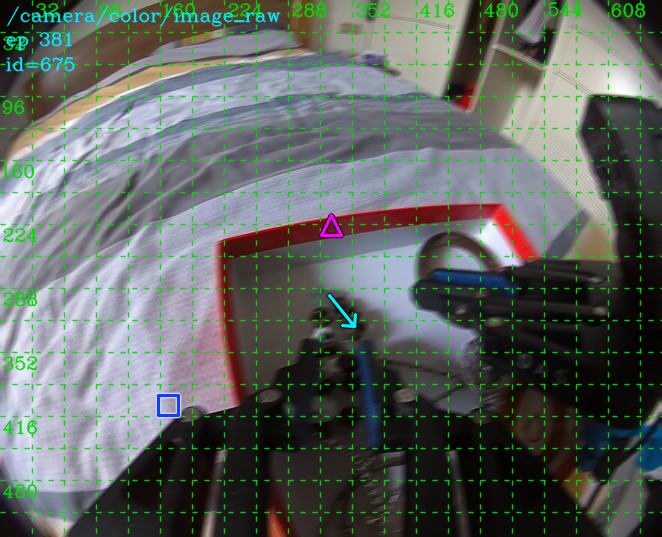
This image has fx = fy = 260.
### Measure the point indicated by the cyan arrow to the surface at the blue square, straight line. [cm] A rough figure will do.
11

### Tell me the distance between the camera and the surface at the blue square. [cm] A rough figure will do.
10

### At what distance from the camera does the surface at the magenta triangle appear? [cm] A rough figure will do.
13

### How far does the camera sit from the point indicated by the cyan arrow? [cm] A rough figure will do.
13

